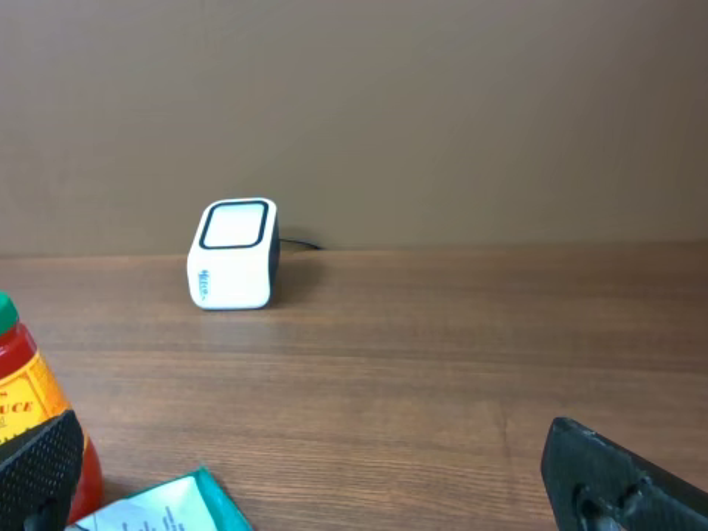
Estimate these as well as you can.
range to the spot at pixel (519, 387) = 38.4 cm
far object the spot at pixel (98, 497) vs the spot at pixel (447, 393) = The spot at pixel (447, 393)
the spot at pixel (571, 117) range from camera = 54.6 cm
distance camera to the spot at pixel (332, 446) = 33.6 cm
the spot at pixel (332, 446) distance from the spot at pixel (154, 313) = 28.4 cm
